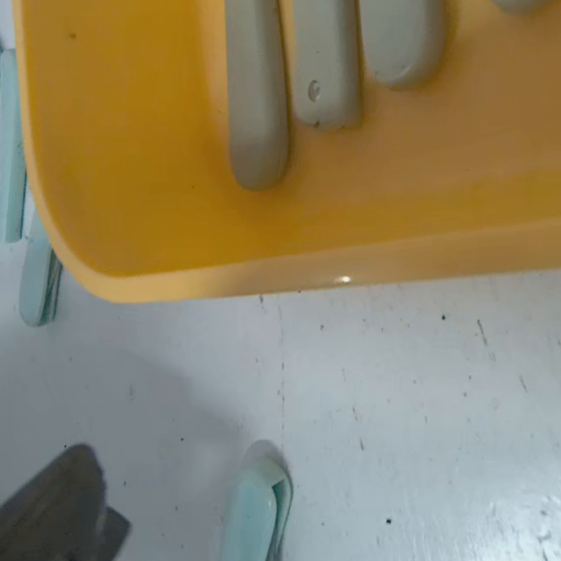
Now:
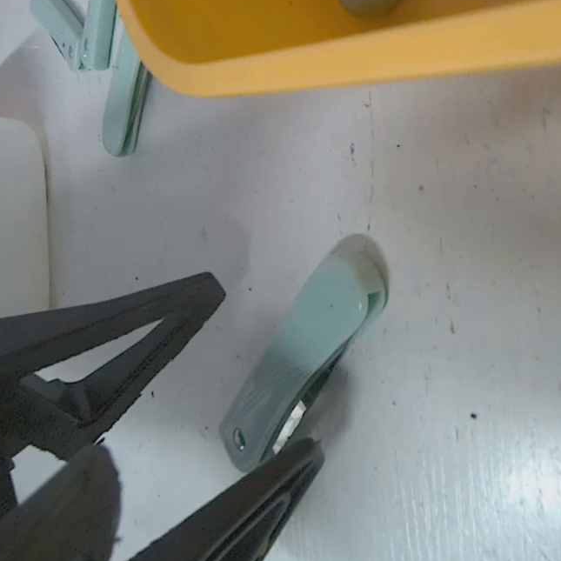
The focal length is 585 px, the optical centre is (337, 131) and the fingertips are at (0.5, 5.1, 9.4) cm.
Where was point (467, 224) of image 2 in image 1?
[361, 354]
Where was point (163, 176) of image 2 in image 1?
[84, 332]
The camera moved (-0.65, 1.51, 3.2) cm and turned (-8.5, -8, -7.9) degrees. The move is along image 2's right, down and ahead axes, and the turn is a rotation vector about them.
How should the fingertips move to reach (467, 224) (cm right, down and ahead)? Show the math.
In image 1: (361, 354)
Lens distortion: small
Without the rotation = (361, 354) rotated by (8.5, 8, 7.9) degrees = (417, 268)
Disparity in x = 417 − 467 = -50 px
Pixels from centre = 417 − 337 = 80 px
Depth = (focal length × move right − pixels from centre × move ahead) / disparity = (585 × (-0.65) − 80 × 3.2) / (-50) = (-380.25 − 256) / (-50) = -636.25 / (-50) = 12.7 cm
Right of the camera = (x − centre x) × depth / focal length = (467 − 337) × 12.7 / 585 = 2.8 cm
Down from the camera = (y − centre y) × depth / focal length = (224 − 131) × 12.7 / 585 = 2.0 cm
Offset = (right, down, depth) − fingertips = (2.8, 2.0, 12.7) − (0.5, 5.1, 9.4) = (2.3, -3.1, 3.3) cm
Between the fingers? no
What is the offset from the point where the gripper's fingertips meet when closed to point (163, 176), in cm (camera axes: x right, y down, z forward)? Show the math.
In image 1: (84, 332)
Lens distortion: small, but non-square pixels can throw off triangulation
Estimated depth ≈ 24.0 cm
Right of the camera ≈ -7.2 cm
Down from the camera ≈ 1.7 cm
Offset = (right, down, depth) − fingertips = (-7.2, 1.7, 24.0) − (0.5, 5.1, 9.4) = (-7.7, -3.4, 14.6) cm
Between the fingers? no
